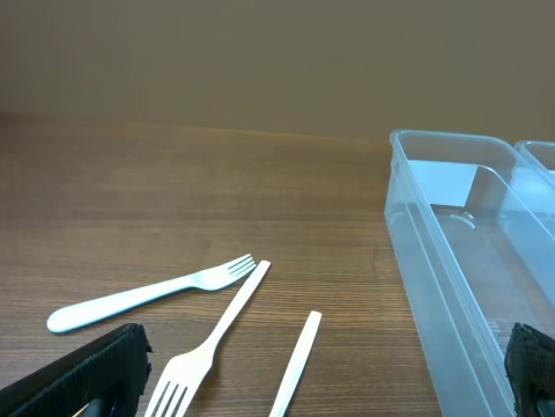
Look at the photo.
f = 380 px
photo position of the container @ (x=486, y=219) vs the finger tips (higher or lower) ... higher
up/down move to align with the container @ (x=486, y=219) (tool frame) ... down by 5.3 in
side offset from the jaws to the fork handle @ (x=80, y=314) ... left by 7.4 in
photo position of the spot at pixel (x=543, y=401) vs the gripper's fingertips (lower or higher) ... lower
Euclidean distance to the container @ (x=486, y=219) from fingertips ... 15.7 in
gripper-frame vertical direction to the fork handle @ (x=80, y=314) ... down
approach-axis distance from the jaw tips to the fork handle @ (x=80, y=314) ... 5.8 in
